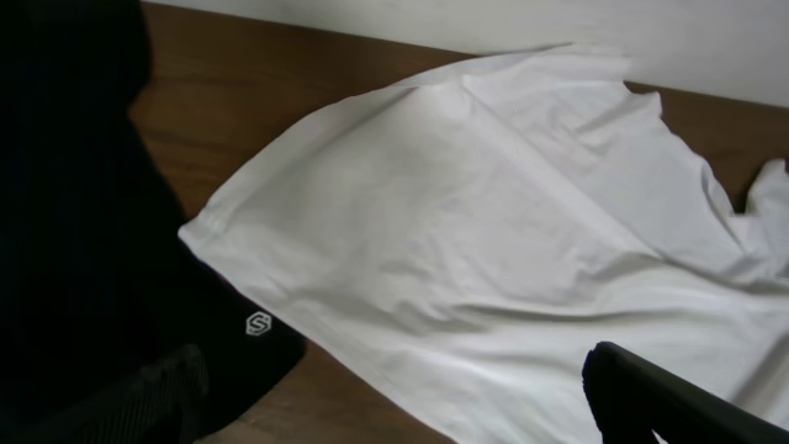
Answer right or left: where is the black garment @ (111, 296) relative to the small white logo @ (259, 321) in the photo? left
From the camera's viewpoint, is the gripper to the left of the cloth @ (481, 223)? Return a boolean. true
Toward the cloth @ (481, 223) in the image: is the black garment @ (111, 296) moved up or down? up
